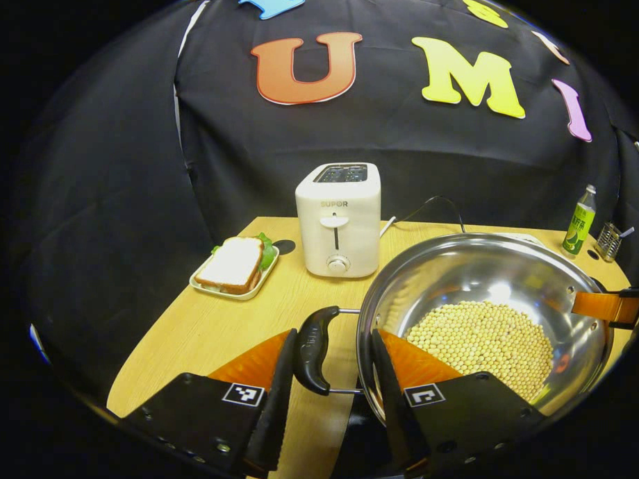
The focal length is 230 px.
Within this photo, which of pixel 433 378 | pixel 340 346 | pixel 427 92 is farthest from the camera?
pixel 427 92

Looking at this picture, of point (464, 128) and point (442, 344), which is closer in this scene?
point (442, 344)

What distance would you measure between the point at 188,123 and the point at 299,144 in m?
0.388

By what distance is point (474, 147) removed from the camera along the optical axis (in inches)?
17.70

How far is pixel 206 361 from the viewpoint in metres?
0.209

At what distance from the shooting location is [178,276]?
0.593 meters

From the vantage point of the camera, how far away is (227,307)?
29.8cm

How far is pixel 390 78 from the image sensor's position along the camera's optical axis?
40.8cm

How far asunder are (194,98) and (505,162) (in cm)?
97.5

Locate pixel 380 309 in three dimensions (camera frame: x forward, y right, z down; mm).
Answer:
(162, 47, 63)

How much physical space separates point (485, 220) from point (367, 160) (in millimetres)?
426

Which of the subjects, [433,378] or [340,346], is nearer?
[433,378]

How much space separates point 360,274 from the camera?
332 mm

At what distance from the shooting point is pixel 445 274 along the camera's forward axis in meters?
0.206

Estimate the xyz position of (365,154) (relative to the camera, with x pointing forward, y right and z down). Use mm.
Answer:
(524, 115, -249)

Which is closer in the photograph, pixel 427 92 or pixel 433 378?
pixel 433 378

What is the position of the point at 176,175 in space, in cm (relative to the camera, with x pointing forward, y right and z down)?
(54.3, -43.5, -21.4)

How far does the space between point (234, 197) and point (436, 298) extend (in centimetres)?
62.0

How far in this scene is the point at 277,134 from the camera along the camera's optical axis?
1.725 feet

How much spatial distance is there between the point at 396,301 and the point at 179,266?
65.5 centimetres

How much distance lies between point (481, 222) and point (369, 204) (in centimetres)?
52.4

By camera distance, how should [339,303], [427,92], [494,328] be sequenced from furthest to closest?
[427,92]
[339,303]
[494,328]

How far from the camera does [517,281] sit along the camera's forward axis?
18.0 centimetres
